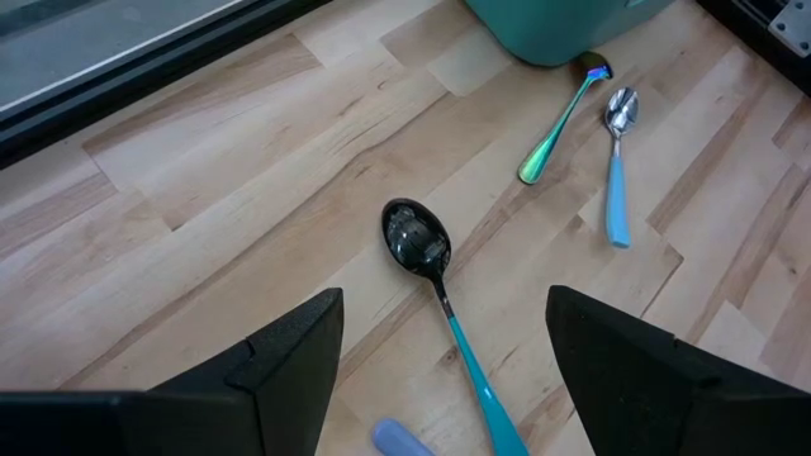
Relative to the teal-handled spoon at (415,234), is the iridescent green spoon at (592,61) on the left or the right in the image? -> Right
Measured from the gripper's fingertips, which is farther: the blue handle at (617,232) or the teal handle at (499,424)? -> The blue handle
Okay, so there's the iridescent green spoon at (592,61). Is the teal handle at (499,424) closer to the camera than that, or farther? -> Closer
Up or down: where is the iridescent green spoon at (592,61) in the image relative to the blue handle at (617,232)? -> Up
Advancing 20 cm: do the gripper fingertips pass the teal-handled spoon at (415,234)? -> Yep
